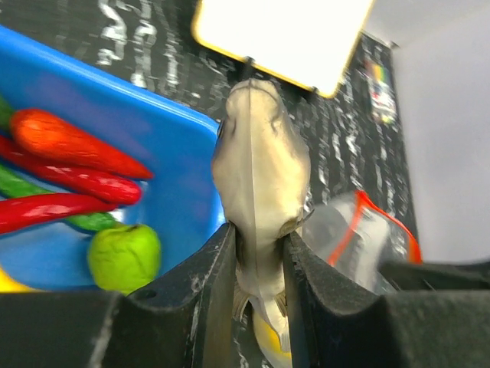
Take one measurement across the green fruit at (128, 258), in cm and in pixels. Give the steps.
Physical size ≈ 6.5 cm
Endpoints: (87, 256), (160, 261)
Size in pixels = √((160 − 87)² + (261 − 256)²) = 73 px
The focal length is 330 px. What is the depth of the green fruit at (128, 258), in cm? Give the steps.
Depth = focal length × physical size / size in pixels = 330 × 6.5 / 73 = 29.4 cm
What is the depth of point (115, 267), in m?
0.294
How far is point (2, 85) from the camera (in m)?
0.248
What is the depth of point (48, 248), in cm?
31.3
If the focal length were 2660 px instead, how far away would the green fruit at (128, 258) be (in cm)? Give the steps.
Depth = focal length × physical size / size in pixels = 2660 × 6.5 / 73 = 236.8 cm
